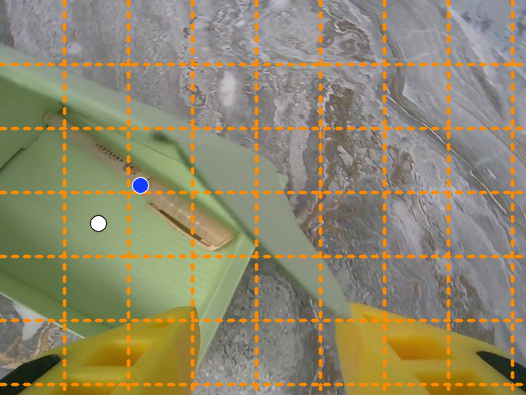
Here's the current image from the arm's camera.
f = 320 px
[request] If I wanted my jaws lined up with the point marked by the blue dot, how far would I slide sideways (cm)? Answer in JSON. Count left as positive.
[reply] {"left_cm": 7.4}
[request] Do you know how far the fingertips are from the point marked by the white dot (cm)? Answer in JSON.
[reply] {"result_cm": 13.3}
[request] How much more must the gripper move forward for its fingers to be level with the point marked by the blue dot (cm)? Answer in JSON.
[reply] {"result_cm": 10.6}
